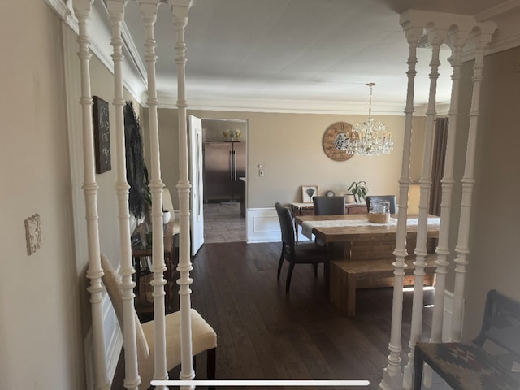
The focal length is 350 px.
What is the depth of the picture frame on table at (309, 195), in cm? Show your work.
Opposite edges: (310, 185), (310, 202)
Real size: about 29.1 cm
Size in the image = 202 - 185 = 17 px
Depth = focal length * real size / size in the image = 350 * 29.1 / 17 = 599.1 cm
